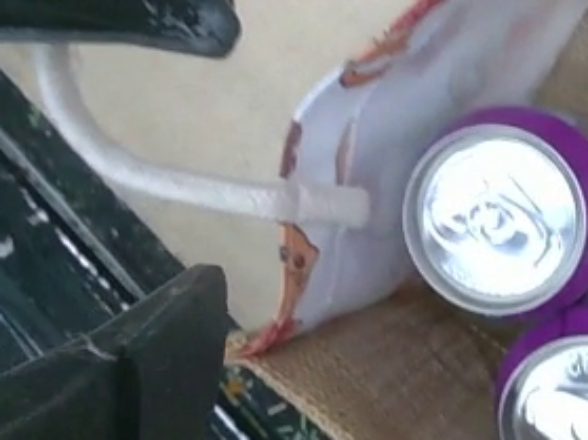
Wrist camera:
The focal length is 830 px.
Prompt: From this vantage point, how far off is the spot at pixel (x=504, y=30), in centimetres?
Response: Approximately 24.7 cm

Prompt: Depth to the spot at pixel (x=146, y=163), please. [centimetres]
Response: Approximately 22.4 cm

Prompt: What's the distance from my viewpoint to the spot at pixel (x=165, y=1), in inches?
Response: Approximately 8.4 in

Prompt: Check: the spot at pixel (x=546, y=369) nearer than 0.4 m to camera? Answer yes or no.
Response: Yes

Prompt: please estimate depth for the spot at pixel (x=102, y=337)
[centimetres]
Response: Approximately 11.1 cm

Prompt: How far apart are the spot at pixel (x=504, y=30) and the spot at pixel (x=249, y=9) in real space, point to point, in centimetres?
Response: Approximately 17.2 cm

